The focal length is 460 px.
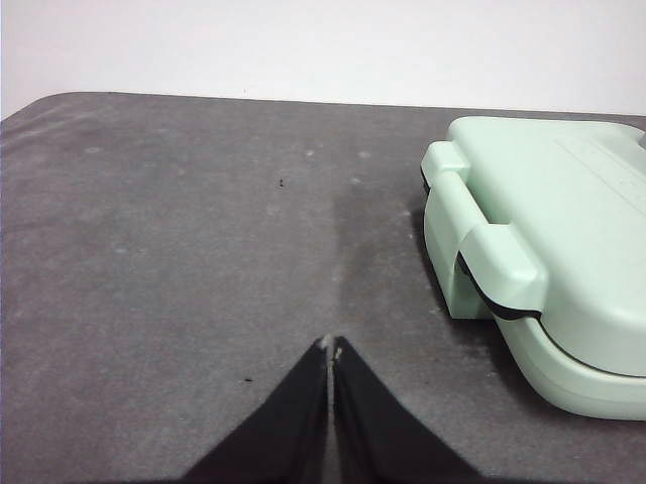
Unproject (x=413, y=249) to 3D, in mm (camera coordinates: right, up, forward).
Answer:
(67, -6, 371)

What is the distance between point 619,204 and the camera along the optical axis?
0.262 metres

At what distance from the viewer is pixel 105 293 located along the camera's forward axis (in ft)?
1.013

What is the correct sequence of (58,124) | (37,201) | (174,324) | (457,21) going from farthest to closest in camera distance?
1. (457,21)
2. (58,124)
3. (37,201)
4. (174,324)

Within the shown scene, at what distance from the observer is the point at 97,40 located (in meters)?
0.639

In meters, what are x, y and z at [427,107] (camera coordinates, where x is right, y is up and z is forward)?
(0.145, 0.203, 0.690)

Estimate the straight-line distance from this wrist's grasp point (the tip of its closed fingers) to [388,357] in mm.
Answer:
160

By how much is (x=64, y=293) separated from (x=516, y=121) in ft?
1.196

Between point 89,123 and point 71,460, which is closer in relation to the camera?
point 71,460

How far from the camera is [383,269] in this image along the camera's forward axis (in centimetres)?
34.7

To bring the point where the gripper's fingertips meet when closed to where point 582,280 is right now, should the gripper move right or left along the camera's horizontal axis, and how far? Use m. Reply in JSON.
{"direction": "right", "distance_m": 0.111}

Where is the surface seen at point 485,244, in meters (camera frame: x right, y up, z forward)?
(0.081, -0.001, 0.243)

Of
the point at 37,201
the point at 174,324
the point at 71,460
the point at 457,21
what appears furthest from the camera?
the point at 457,21

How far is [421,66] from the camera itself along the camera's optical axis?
676mm

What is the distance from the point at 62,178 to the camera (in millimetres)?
441

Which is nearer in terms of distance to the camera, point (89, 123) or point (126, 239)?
point (126, 239)

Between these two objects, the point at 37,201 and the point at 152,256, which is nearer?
the point at 152,256

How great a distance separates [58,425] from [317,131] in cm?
44.2

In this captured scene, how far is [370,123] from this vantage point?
0.620 metres

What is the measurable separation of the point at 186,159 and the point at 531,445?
413 mm

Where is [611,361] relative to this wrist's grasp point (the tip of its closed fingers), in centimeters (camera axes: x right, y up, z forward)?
(11.8, -2.1, 7.2)

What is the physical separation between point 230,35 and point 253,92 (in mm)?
81

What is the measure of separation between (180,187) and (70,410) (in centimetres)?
24.9

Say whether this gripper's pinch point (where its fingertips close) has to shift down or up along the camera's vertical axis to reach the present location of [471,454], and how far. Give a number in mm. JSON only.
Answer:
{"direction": "down", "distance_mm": 75}

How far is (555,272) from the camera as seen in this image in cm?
21.5

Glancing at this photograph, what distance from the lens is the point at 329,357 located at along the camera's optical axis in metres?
0.116

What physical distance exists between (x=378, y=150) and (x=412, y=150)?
42 mm
